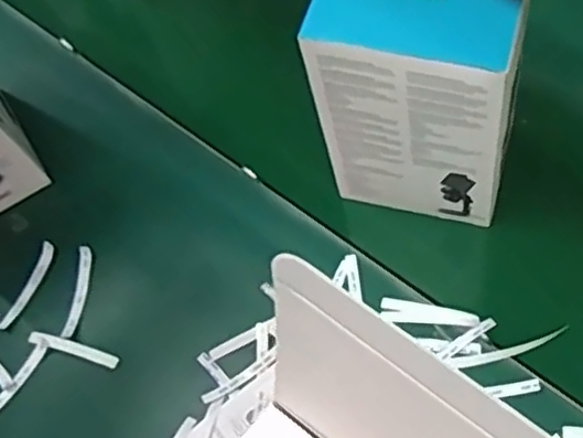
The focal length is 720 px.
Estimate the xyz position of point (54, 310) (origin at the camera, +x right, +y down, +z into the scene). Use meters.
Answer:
(-0.212, 0.085, 0.708)

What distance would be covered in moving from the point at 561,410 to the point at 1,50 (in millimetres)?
720

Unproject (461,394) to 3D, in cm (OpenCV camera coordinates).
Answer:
(6.3, 6.5, 25.9)

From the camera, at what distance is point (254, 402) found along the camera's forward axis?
627mm

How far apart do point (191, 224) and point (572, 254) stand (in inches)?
15.90

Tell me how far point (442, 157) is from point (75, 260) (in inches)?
14.32

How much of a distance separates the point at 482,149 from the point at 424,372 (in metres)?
0.330

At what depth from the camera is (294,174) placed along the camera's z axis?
1.090m

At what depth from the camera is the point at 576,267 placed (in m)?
0.742

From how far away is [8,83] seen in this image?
2.837ft

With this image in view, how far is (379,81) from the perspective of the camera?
0.526 metres

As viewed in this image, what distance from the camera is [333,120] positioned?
59.0 centimetres

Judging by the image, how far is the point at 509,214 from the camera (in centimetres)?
75.9

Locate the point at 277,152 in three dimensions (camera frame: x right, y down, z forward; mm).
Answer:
(-16, -99, 1104)

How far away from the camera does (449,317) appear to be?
627 millimetres

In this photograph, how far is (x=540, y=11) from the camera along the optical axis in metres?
1.067
